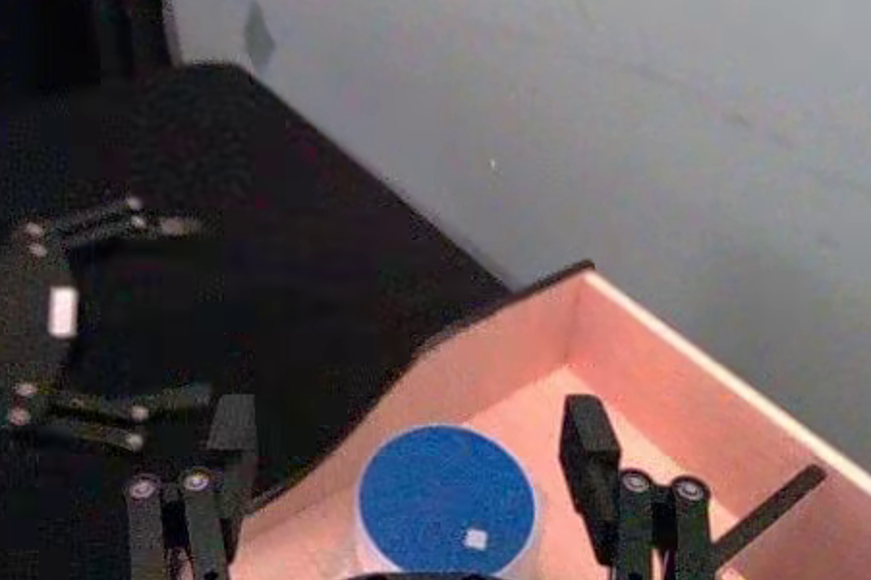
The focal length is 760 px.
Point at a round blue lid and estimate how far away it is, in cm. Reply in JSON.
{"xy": [445, 497], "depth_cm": 22.2}
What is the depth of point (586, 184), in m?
0.429
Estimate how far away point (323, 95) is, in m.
0.671
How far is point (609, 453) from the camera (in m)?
0.145
